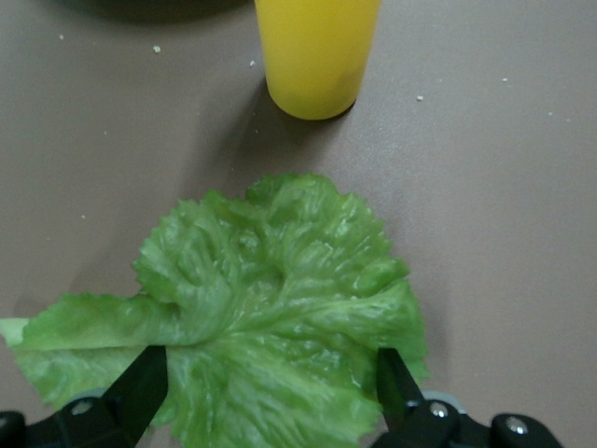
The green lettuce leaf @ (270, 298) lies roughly 40 mm from the fingertips.
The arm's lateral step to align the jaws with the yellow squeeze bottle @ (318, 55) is 17 mm right.
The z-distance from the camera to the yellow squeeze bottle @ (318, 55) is 137 mm.
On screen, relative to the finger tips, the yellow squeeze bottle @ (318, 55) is higher.
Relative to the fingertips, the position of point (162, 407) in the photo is lower.
